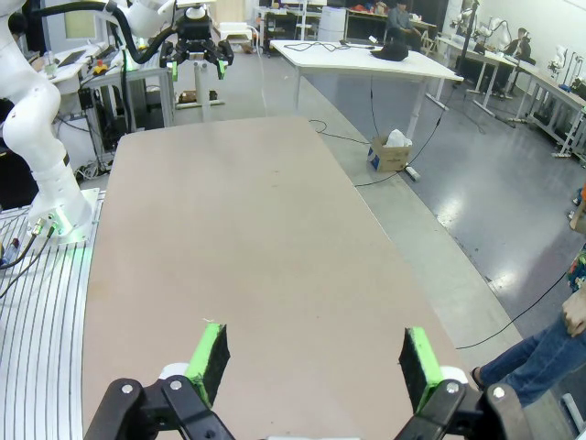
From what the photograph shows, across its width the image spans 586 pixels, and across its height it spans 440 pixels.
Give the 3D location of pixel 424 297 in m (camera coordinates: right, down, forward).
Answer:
(0.223, 0.108, 0.504)

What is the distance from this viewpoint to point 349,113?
9.645ft

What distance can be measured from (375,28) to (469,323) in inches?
175.40

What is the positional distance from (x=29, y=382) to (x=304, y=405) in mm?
637

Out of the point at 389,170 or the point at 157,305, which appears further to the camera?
the point at 389,170

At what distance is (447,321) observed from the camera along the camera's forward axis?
140.5 cm

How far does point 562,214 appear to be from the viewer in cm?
187.8

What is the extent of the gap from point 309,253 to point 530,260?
5.755ft

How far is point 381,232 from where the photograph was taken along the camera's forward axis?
24.26 inches

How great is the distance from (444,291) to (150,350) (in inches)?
57.68

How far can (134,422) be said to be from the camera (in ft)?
0.26

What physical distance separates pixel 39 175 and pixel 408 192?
202.4 centimetres

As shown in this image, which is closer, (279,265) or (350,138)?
(279,265)

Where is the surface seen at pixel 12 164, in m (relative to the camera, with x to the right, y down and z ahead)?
(-2.255, -0.542, 2.030)

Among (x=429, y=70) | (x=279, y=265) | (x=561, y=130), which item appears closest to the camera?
(x=279, y=265)

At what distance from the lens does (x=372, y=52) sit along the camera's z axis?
1.64m

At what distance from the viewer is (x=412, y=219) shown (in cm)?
191.2

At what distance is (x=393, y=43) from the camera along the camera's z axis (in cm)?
158.7

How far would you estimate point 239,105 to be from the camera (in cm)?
300.4

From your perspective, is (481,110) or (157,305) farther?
(481,110)

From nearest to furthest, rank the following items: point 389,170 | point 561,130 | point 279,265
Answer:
point 279,265, point 389,170, point 561,130

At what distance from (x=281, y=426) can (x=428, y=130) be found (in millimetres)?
2959

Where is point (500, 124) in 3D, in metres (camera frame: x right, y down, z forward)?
(2.343, -1.166, 3.009)
